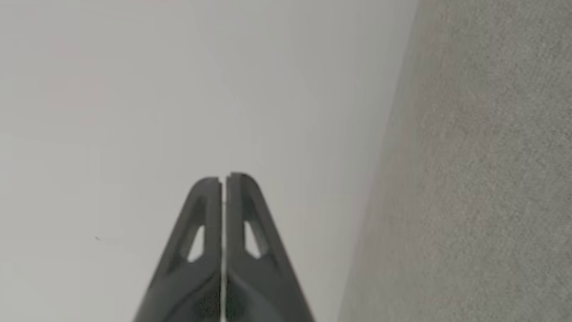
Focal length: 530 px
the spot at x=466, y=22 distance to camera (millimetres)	305
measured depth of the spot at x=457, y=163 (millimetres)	311
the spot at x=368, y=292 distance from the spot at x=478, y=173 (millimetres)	238
